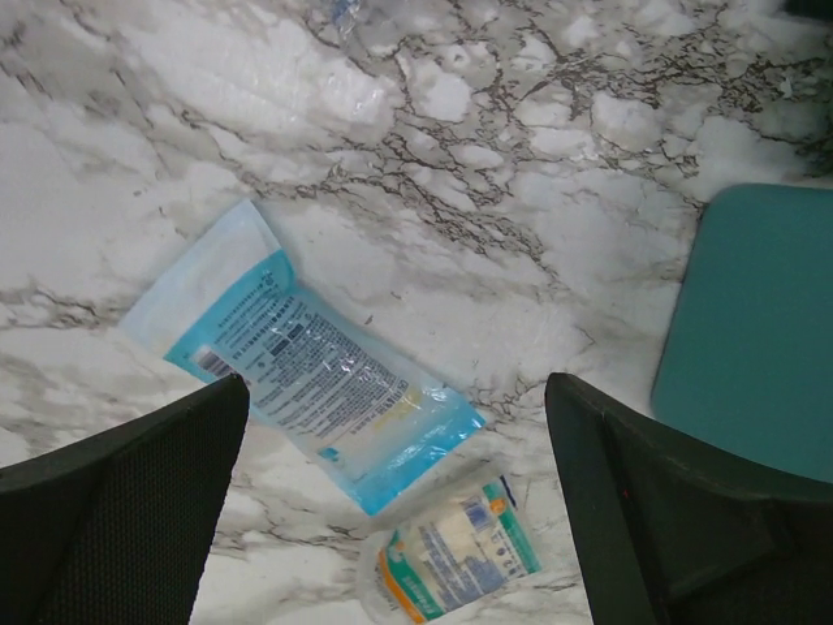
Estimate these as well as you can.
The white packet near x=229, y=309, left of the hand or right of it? left
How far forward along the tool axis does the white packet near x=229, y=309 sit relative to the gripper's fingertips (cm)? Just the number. 7.6
